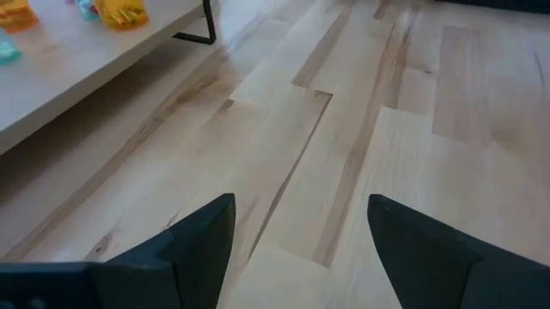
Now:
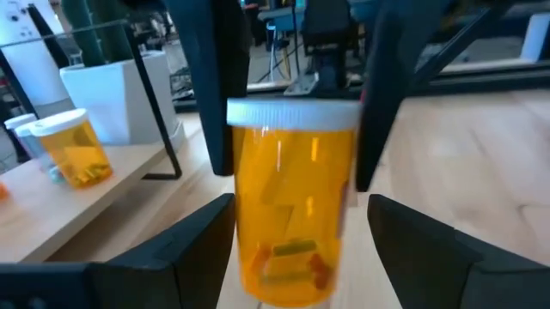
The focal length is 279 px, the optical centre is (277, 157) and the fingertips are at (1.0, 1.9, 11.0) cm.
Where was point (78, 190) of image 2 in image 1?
[113, 32]
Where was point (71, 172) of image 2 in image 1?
[103, 8]
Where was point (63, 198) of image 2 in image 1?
[96, 37]
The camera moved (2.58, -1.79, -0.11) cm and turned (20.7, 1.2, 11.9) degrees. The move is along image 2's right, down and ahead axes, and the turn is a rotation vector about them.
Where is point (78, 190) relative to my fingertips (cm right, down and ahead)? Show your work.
Same point in image 1: (113, 32)
Lens distortion: small
Without the rotation = (113, 32) rotated by (-20.7, -1.2, -11.9) degrees = (105, 173)
Disparity in x = 105 − 78 = 27 px
Pixels from centre = 105 − 277 = -172 px
Depth = (focal length × move right − pixels from centre × move ahead) ÷ disparity = (279 × 2.58 − (-172) × (-0.11)) ÷ 27 = (719.82 − 18.92) ÷ 27 = 700.9 ÷ 27 = 26.0 cm
Right of the camera ≈ -18.8 cm
Down from the camera ≈ 3.2 cm
Offset = (right, down, depth) − fingertips = (-18.8, 3.2, 26.0) − (1.0, 1.9, 11.0) = (-19.8, 1.3, 15.0) cm
Is that point where the fingertips would close? no
